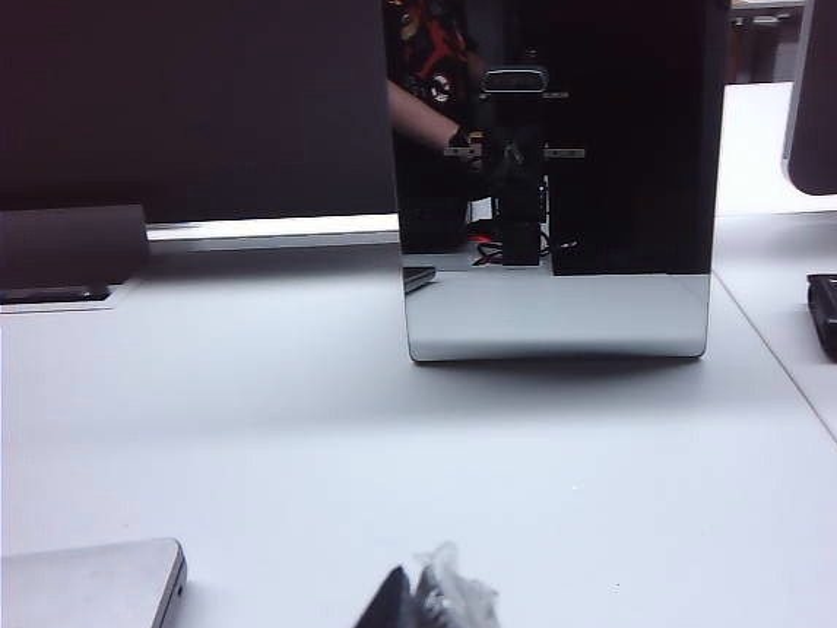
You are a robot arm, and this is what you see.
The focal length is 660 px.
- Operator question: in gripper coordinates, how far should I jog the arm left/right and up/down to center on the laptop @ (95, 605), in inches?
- 5.6 in left; 6.0 in down
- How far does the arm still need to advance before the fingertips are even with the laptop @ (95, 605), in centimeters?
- about 9.7 cm
